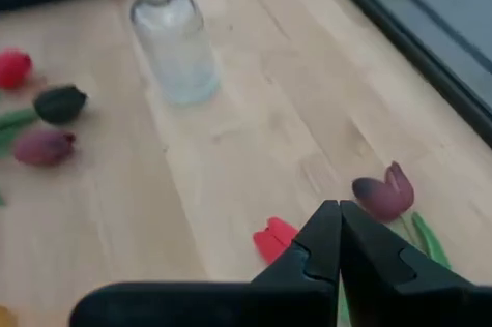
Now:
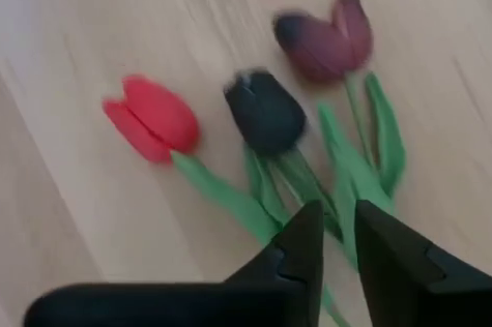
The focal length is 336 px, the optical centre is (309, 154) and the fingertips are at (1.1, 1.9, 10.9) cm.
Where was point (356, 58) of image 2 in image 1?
[405, 202]
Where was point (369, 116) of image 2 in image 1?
[419, 236]
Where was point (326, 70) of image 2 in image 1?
[388, 209]
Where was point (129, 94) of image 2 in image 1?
[272, 227]
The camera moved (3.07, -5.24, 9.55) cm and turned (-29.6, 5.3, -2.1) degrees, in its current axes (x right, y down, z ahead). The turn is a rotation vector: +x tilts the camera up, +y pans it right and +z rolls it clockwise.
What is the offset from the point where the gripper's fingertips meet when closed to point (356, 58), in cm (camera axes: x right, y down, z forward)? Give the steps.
Match in image 1: (405, 202)
Lens distortion: small
With the camera's turn undone = (405, 202) rotated by (29.6, -5.3, 2.1) degrees = (378, 26)
Disparity in y = 26 − 58 = -32 px
Pixels from centre = 26 − 154 = -128 px
Depth = (focal length × move down − pixels from centre × move ahead) ÷ disparity = (336 × (-5.24) − (-128) × 9.55) ÷ (-32) = (-1760.64 − (-1222.4)) ÷ (-32) = -538.24 ÷ (-32) = 16.8 cm
Right of the camera = (x − centre x) × depth ÷ focal length = (356 − 309) × 16.8 ÷ 336 = 2.4 cm
Down from the camera = (y − centre y) × depth ÷ focal length = (58 − 154) × 16.8 ÷ 336 = -4.8 cm
From the fingertips = (right, down, depth) − fingertips = (2.4, -4.8, 16.8) − (1.1, 1.9, 10.9) = (1.3, -6.7, 5.9) cm
Between the fingers? no
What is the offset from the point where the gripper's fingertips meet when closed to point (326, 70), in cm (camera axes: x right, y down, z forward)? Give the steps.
Match in image 1: (388, 209)
Lens distortion: small
With the camera's turn undone = (388, 209) rotated by (29.6, -5.3, 2.1) degrees = (359, 33)
Disparity in y = 33 − 70 = -37 px
Pixels from centre = 33 − 154 = -121 px
Depth = (focal length × move down − pixels from centre × move ahead) ÷ disparity = (336 × (-5.24) − (-121) × 9.55) ÷ (-37) = (-1760.64 − (-1155.55)) ÷ (-37) = -605.09 ÷ (-37) = 16.4 cm
Right of the camera = (x − centre x) × depth ÷ focal length = (326 − 309) × 16.4 ÷ 336 = 0.8 cm
Down from the camera = (y − centre y) × depth ÷ focal length = (70 − 154) × 16.4 ÷ 336 = -4.1 cm
From the fingertips = (right, down, depth) − fingertips = (0.8, -4.1, 16.4) − (1.1, 1.9, 10.9) = (-0.3, -6.0, 5.5) cm
Between the fingers? no
